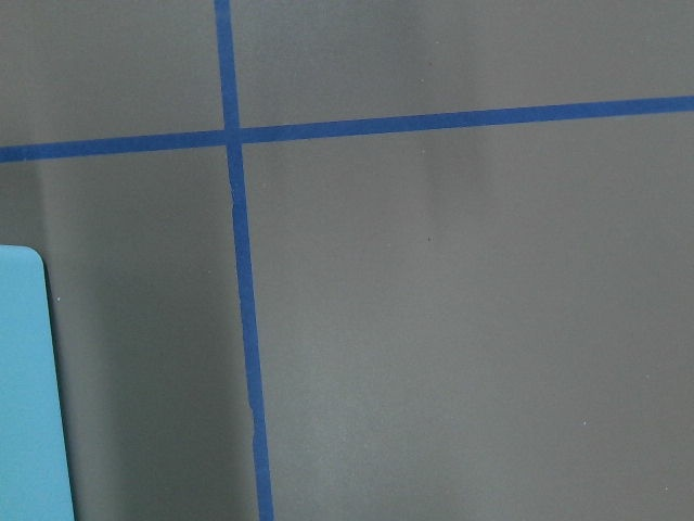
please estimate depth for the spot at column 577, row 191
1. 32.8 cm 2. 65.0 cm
1
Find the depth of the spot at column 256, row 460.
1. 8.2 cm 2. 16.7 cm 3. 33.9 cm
3
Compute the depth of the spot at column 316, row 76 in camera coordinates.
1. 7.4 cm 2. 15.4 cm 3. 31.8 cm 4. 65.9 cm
3
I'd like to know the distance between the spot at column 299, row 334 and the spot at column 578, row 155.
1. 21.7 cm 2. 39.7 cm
1
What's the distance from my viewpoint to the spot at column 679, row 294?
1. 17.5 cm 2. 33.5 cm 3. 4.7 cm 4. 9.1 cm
2
